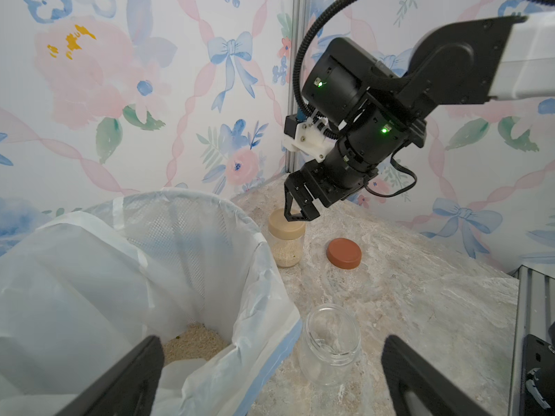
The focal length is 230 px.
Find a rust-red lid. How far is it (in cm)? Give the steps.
Location: (344, 252)
Edges: (327, 249), (361, 257)
Apparent span = √((361 - 327)² + (257 - 249)²) = 35 px
True span ≈ 7.9 cm
Distance = focal length × true span / apparent span = 230 × 7.9 / 35 = 51.9 cm
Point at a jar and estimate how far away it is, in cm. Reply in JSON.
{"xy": [325, 363], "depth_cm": 31.6}
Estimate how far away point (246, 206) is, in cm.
72.4
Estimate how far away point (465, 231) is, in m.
0.614
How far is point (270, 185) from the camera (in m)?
0.812
